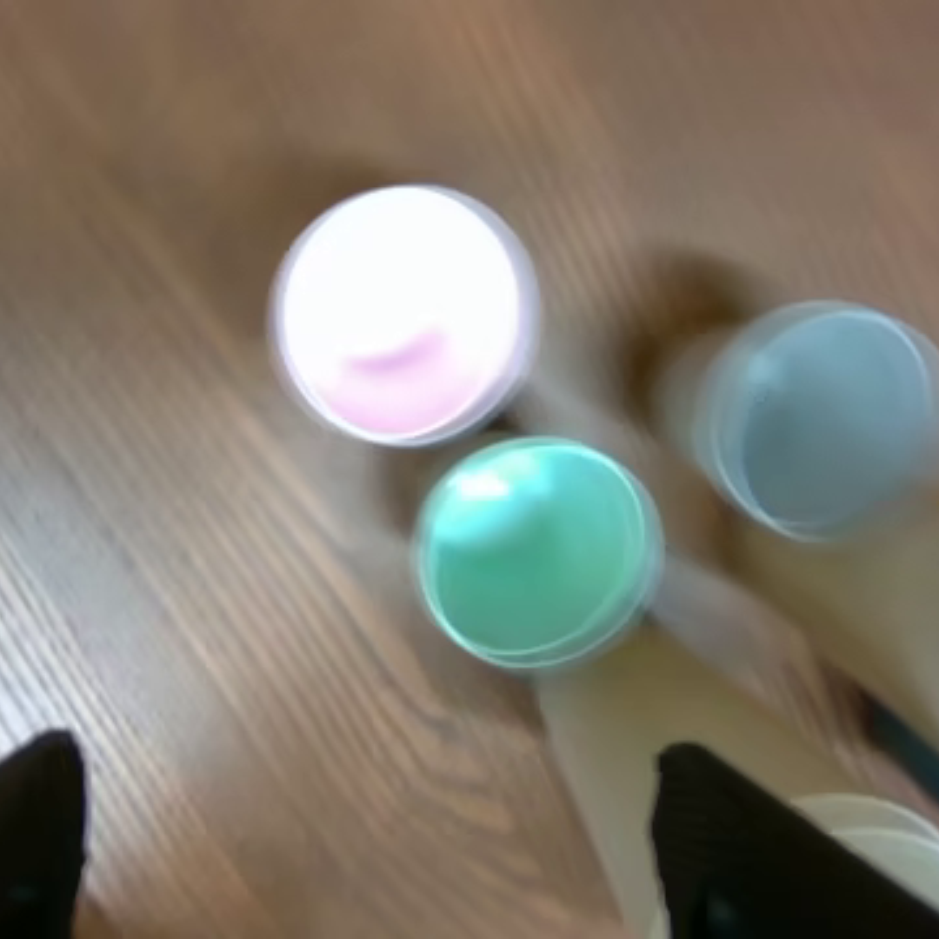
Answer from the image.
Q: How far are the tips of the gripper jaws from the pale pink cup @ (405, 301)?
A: From the fingertips, the distance to the pale pink cup @ (405, 301) comes to 263 millimetres.
